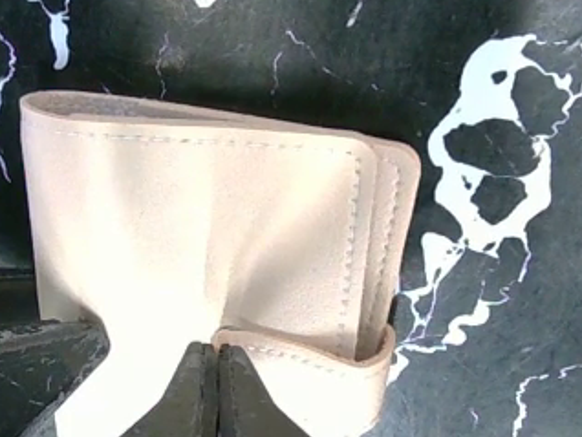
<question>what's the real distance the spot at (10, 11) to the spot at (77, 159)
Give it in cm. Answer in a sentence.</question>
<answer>The spot at (77, 159) lies at a distance from the spot at (10, 11) of about 3.5 cm.</answer>
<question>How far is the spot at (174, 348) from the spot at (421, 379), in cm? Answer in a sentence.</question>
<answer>The distance of the spot at (174, 348) from the spot at (421, 379) is about 5.8 cm.</answer>
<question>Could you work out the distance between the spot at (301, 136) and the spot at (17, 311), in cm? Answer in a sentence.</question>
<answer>Going straight from the spot at (301, 136) to the spot at (17, 311) covers 8.2 cm.</answer>
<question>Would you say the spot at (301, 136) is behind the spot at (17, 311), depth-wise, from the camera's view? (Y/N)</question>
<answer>N</answer>
